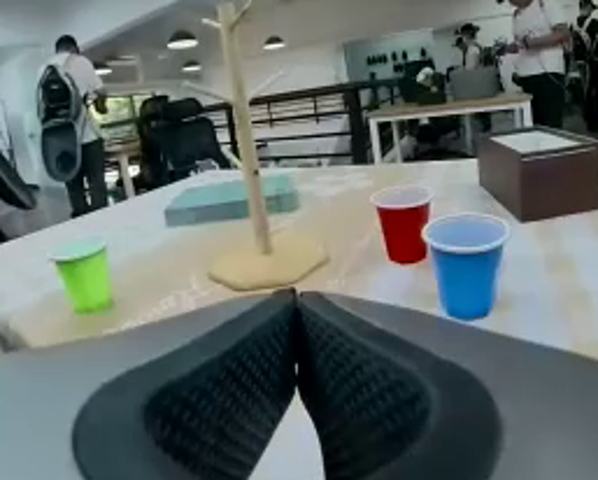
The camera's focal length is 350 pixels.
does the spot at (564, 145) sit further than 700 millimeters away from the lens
No

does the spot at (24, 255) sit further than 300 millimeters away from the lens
Yes

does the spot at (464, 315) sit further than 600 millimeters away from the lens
No

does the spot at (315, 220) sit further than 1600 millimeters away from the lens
No

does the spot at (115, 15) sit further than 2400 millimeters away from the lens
Yes

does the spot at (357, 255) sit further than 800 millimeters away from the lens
No

